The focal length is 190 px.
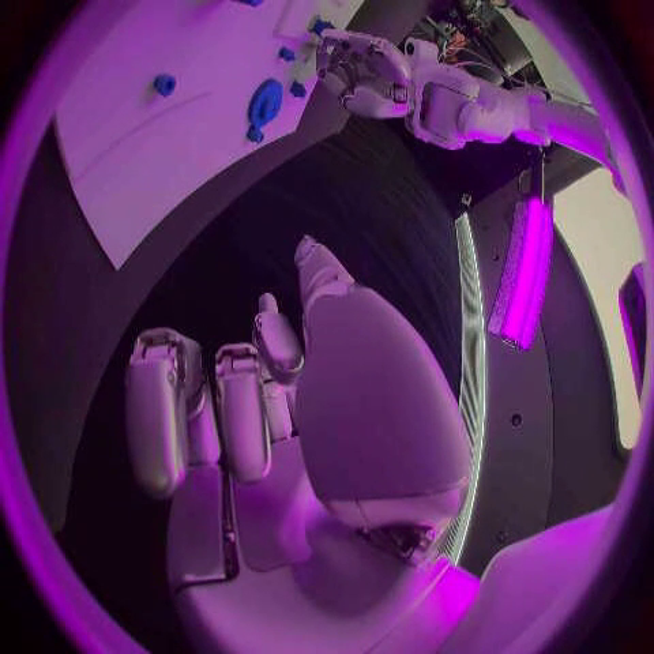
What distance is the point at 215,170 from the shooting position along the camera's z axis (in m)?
0.204

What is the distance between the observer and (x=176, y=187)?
15.3 centimetres

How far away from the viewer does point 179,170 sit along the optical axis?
0.141m

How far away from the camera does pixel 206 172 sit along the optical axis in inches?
7.38

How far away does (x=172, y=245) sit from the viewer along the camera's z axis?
0.218 m

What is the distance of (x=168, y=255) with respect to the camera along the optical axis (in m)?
0.219
